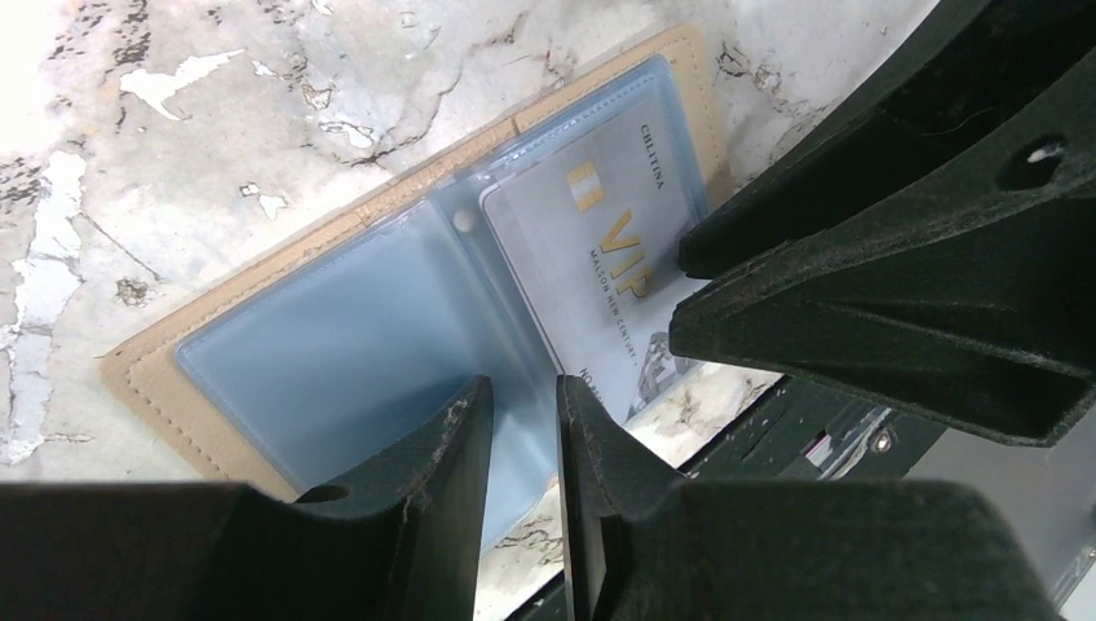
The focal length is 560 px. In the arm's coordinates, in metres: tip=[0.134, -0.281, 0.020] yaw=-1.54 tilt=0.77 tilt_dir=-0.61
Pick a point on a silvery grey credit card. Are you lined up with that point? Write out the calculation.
Silvery grey credit card: at (591, 214)
Where the gripper would land, going straight down: (517, 381)
Gap right in the image: about 0.019 m
Gap up in the image: about 0.044 m
Image right, in the arm's axes = (cos(yaw), sin(yaw)) = (cos(-1.54), sin(-1.54)) = (0.031, -1.000)
Image up, in the arm's axes = (-sin(yaw), cos(yaw)) = (1.000, 0.031)
Move = gap right * image right + gap up * image up = 0.019 * (0.031, -1.000) + 0.044 * (1.000, 0.031) = (0.045, -0.018) m
New position = tip + move = (0.134, -0.281) + (0.045, -0.018) = (0.179, -0.299) m
Length of the move = sqrt(0.045^2 + (-0.018)^2) = 0.048 m
Lined up (within 0.02 m)? 0.048 >= 0.02, so no
